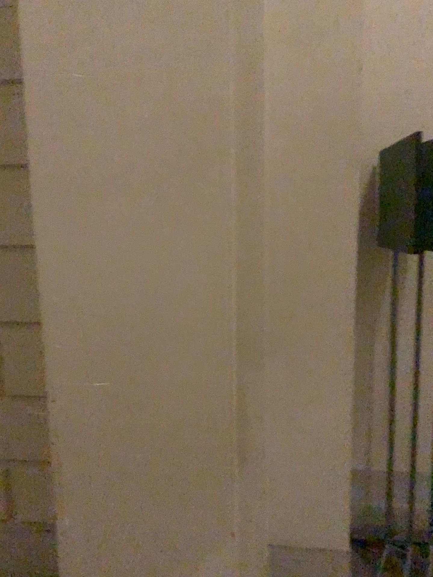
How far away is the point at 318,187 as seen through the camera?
5.22 ft

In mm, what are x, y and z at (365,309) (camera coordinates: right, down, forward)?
(689, 123, 2201)

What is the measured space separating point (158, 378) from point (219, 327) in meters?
0.24

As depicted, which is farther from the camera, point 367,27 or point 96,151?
point 367,27

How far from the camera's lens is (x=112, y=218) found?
134 centimetres

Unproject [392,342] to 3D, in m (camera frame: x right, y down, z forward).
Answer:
(0.80, 0.27, 2.17)

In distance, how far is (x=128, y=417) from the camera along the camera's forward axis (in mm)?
1419

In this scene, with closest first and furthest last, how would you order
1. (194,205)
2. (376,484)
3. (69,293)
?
(194,205) → (69,293) → (376,484)

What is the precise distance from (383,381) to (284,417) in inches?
29.9

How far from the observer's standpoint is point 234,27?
4.17 ft

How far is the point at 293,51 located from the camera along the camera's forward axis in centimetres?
152

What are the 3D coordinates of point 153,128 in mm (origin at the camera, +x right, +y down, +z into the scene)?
(-167, -414, 1288)

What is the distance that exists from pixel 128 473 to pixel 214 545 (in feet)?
1.11

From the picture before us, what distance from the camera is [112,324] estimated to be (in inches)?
54.5

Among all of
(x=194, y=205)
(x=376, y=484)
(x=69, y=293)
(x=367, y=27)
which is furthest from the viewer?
(x=376, y=484)

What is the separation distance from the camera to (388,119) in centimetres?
206

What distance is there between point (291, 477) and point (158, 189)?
115 centimetres

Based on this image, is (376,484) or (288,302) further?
(376,484)

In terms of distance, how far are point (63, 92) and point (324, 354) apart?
116cm

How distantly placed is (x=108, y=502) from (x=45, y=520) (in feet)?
1.97

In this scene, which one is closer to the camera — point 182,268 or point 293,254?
point 182,268

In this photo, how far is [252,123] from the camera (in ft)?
4.27

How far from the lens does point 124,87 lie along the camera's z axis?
1.28 metres
